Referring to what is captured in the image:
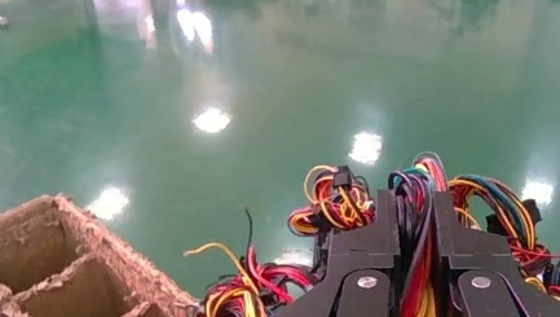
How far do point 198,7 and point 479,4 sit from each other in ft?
7.069

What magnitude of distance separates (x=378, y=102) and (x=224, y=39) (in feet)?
4.083

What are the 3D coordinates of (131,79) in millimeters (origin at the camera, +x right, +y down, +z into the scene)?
(-802, -429, 3354)

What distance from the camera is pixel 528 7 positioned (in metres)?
4.340

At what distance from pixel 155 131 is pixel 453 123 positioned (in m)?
1.488

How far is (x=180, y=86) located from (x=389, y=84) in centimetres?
116.5

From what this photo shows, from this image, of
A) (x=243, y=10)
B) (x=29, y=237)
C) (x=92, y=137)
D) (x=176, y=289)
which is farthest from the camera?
(x=243, y=10)

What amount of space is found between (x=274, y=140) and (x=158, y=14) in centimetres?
188.3

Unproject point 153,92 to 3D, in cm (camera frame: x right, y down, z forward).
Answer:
(-66.0, -34.7, 322.8)

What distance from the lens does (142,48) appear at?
3.716m

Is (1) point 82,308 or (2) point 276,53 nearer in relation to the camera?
(1) point 82,308

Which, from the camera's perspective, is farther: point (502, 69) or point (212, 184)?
point (502, 69)

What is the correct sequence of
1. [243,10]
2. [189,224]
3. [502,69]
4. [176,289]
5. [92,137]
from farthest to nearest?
[243,10] → [502,69] → [92,137] → [189,224] → [176,289]

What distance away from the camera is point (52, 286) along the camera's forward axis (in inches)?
22.99

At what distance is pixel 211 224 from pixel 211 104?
0.981 m

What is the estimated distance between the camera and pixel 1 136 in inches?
115.02

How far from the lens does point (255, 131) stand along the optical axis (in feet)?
9.325

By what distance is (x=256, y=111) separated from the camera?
3.008m

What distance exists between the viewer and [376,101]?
10.080ft

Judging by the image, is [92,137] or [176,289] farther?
[92,137]

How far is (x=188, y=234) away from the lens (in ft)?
7.358

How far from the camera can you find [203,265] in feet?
6.889

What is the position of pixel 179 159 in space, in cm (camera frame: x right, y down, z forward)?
(-44.1, 1.1, 267.4)
